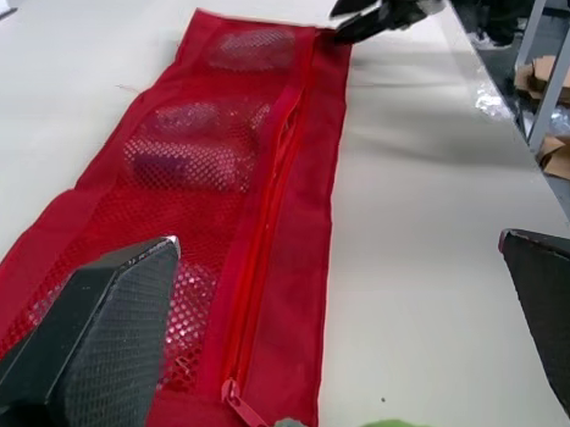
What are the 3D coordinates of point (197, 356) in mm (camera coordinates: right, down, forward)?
(-39, 64, 216)

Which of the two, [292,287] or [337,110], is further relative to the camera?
[337,110]

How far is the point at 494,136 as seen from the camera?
1.232 ft

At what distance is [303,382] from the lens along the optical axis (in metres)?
0.217

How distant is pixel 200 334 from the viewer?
223mm

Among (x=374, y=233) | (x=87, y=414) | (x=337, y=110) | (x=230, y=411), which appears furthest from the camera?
(x=337, y=110)

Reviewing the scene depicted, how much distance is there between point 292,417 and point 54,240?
6.48 inches

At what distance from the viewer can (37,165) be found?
1.123 feet

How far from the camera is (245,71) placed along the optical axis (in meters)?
0.413

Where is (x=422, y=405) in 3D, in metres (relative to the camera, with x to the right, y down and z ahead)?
(0.061, 0.085, 0.210)

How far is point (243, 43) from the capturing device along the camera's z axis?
1.439 ft

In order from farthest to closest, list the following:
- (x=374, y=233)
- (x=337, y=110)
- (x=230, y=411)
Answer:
(x=337, y=110) → (x=374, y=233) → (x=230, y=411)

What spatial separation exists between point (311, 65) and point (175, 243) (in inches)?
13.78

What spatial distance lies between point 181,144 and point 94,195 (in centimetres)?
6.5

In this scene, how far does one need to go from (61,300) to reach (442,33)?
0.547 metres

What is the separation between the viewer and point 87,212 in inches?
11.41

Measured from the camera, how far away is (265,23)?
474 mm

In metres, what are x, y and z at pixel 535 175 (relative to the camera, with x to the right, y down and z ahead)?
(0.180, -0.028, 0.337)

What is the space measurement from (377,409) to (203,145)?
199 millimetres

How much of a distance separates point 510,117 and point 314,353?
28.5 cm

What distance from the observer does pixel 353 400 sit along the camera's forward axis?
214 mm

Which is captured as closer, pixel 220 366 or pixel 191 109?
pixel 220 366

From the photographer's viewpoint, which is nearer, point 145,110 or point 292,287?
point 292,287
